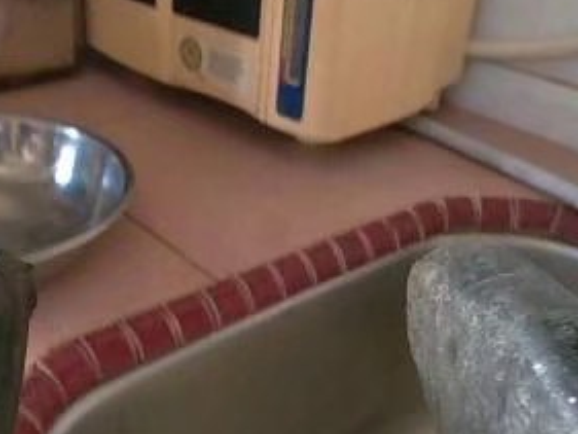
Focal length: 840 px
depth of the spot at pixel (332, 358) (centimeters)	41
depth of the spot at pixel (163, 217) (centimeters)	40
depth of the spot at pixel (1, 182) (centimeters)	39
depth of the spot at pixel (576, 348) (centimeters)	7
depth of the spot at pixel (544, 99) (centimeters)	53
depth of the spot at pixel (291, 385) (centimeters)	40
